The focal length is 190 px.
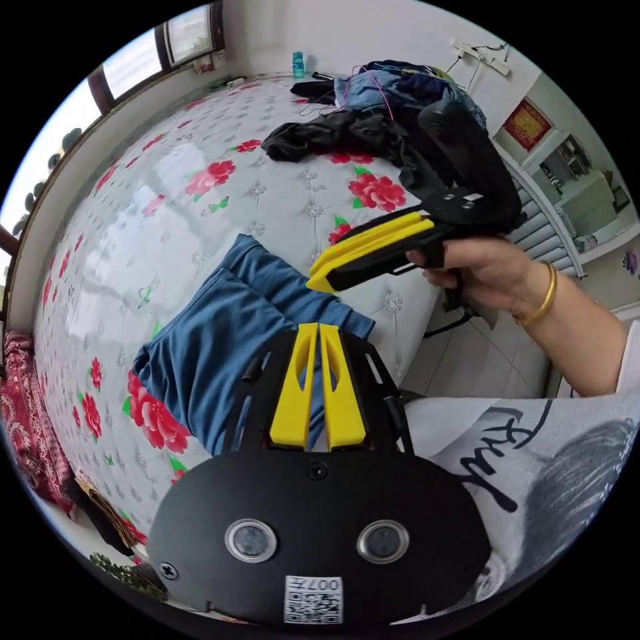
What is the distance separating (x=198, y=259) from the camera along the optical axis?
320mm

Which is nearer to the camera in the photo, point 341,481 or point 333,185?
point 341,481

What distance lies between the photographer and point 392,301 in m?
0.314

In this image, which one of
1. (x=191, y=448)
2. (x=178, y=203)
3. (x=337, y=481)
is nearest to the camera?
(x=337, y=481)

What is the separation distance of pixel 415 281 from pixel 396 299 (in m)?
0.059

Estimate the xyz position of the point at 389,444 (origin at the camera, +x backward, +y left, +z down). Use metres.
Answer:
(-0.058, -0.025, 0.043)

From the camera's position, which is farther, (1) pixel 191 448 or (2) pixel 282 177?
(2) pixel 282 177

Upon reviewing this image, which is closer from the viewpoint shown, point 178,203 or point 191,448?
point 191,448

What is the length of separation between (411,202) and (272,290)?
382 mm

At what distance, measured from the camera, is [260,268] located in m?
0.286

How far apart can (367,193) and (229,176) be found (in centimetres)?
35.7

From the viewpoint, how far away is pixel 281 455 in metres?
0.050

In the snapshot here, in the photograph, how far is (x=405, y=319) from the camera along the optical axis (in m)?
0.314

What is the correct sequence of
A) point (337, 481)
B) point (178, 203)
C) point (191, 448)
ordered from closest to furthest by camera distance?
point (337, 481), point (191, 448), point (178, 203)

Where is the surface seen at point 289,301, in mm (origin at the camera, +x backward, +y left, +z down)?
(-288, 51, -40)

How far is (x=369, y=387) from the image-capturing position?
0.081 metres

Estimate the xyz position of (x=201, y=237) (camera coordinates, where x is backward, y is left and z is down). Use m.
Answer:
(-0.329, 0.262, -0.194)

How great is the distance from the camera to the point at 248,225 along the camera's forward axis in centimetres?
33.2

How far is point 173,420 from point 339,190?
0.597m

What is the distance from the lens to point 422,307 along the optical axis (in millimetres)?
323

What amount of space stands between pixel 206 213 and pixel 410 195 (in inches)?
19.23

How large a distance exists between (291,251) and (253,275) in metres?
0.089

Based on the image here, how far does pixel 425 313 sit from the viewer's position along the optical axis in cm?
32.5
